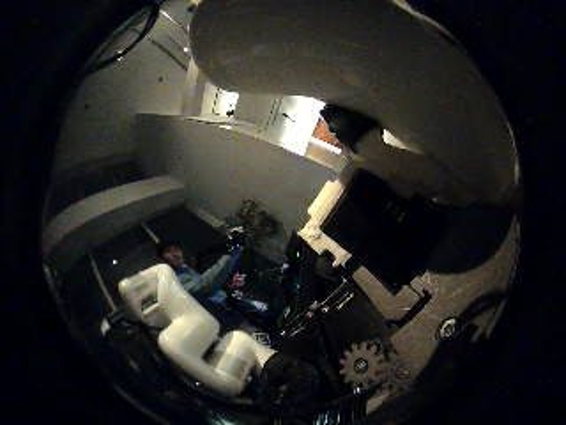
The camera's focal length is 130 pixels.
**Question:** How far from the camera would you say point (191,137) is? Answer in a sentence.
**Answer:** From the viewpoint of this photo, point (191,137) is 2.09 metres away.

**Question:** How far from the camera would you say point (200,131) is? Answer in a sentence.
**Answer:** From the viewpoint of this photo, point (200,131) is 2.00 metres away.

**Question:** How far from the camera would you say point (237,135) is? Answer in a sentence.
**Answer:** From the viewpoint of this photo, point (237,135) is 1.84 metres away.

